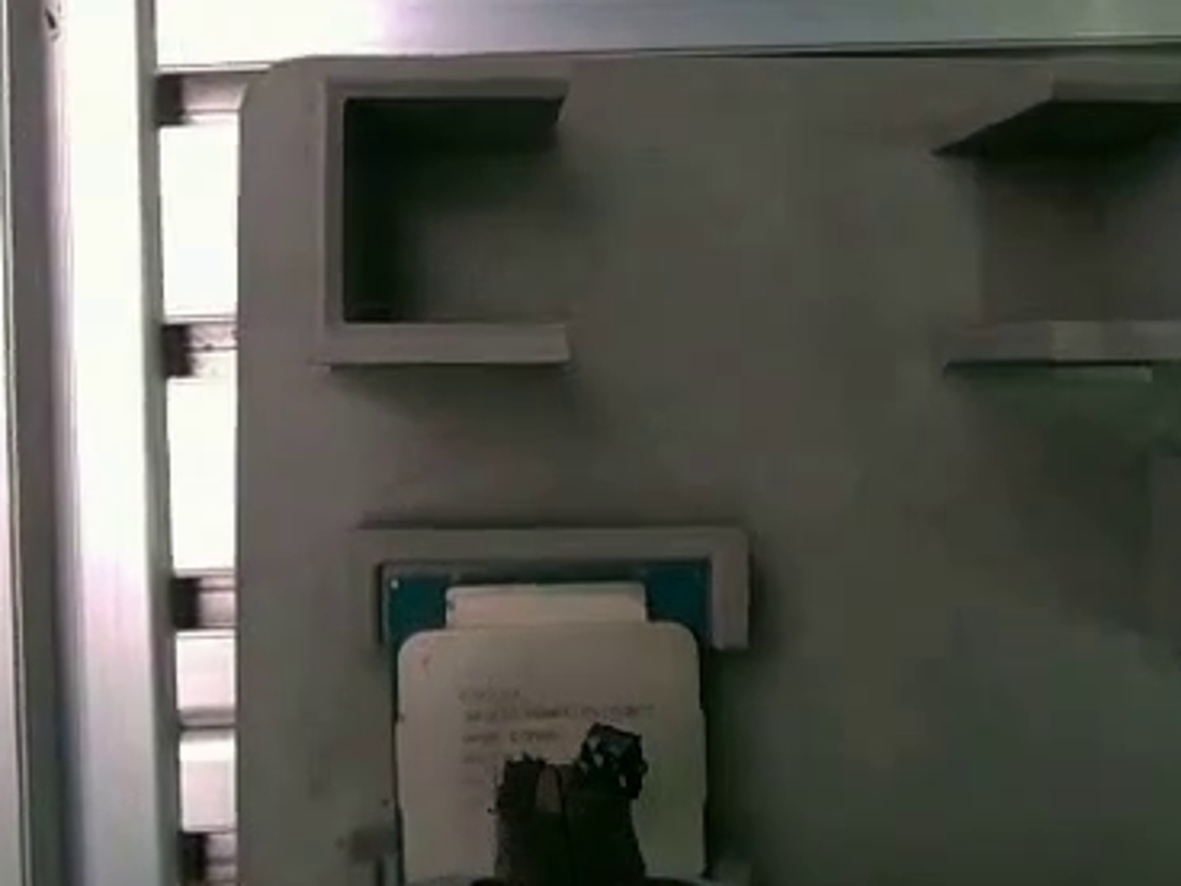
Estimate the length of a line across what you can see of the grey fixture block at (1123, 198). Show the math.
Actual size ~ 3.6 cm
Endpoints: (1121, 77), (1127, 359)
Size in the image = sqrt((1127 - 1121)**2 + (359 - 77)**2) = 282 px
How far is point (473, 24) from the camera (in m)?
0.204
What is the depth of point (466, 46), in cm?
20.4
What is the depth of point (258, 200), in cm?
19.8
